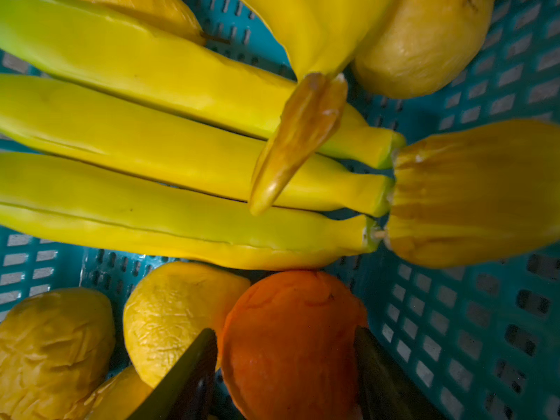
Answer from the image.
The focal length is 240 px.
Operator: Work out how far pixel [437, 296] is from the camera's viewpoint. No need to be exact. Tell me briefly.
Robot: 10 centimetres, roughly.
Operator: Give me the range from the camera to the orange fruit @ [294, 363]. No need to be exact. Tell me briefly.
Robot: Its depth is about 8 centimetres.
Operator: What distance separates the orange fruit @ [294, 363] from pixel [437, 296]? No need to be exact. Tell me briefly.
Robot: Around 7 centimetres, point to point.
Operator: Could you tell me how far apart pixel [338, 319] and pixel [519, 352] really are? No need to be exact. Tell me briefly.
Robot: ~5 centimetres
